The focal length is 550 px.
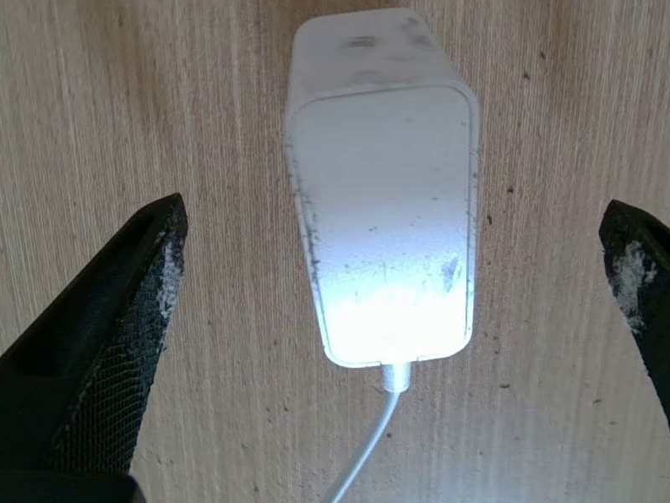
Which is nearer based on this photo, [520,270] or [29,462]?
[29,462]

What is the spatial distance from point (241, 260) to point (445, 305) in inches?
2.65

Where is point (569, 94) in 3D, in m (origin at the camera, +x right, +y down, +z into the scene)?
(0.057, -0.038, 0.130)

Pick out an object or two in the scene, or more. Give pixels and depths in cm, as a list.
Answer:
- adapter (384, 215): 8.5 cm

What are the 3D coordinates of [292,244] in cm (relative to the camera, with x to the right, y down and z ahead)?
(-1.1, -0.2, 14.3)

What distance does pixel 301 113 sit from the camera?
0.256 ft

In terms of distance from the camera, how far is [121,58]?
0.127 meters

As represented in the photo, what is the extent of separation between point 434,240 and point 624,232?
0.047 meters

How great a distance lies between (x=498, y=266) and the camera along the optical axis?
144 mm

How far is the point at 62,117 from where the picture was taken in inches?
5.18

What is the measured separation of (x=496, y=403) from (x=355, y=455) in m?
0.045

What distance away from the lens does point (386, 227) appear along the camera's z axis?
0.086 meters

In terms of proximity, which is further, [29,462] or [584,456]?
[584,456]

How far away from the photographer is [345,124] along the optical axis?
0.259 ft

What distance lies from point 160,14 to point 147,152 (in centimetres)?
3.2

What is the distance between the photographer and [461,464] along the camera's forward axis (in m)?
0.166

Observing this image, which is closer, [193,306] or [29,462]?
[29,462]

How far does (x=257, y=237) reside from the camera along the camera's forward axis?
0.142m
